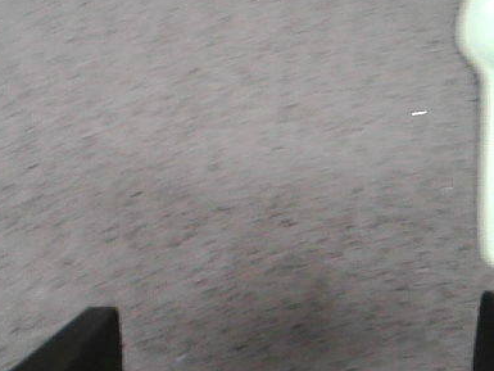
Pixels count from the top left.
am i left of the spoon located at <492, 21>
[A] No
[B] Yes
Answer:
B
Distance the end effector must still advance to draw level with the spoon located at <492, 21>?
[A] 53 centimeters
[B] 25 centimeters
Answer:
B
